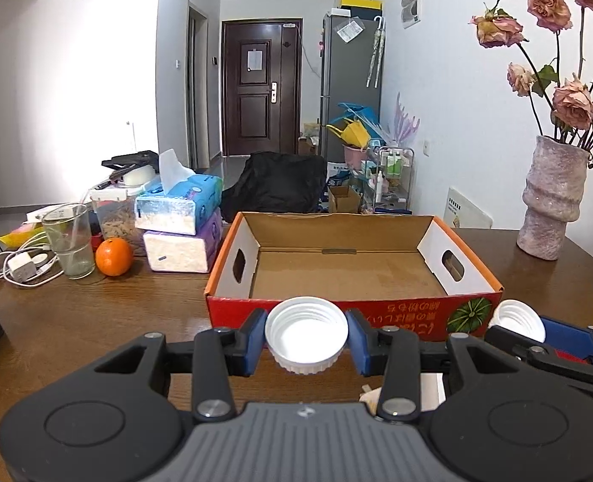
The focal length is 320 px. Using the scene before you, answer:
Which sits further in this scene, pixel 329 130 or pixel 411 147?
pixel 329 130

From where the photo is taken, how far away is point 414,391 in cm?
6.4

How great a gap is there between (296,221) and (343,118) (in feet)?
7.868

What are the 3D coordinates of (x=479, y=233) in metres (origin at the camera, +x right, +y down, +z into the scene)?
(0.403, -0.017, 0.618)

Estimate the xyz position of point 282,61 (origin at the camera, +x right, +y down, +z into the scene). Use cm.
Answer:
(-22.6, -260.4, 409.3)

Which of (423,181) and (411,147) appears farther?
(411,147)

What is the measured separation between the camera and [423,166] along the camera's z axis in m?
1.830

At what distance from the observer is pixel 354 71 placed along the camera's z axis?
265.3 centimetres

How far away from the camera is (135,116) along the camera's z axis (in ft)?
7.727

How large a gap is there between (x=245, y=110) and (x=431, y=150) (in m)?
3.420

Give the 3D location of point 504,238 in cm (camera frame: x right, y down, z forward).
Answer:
(46.2, -0.4, 59.9)

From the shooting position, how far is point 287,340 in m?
0.134

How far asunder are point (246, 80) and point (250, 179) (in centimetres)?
319.4

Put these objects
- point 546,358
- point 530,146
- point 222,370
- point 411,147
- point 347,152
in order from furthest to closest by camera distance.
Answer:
point 347,152, point 411,147, point 530,146, point 546,358, point 222,370

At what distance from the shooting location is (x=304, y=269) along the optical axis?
1.596 ft

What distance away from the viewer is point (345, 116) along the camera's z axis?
2651mm

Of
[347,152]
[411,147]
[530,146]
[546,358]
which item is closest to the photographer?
[546,358]

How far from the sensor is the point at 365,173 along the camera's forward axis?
2335mm

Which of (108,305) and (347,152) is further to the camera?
(347,152)

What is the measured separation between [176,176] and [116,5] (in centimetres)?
279.7

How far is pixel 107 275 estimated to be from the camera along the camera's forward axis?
1.457ft

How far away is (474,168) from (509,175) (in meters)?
0.273

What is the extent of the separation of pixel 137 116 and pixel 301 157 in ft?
5.433
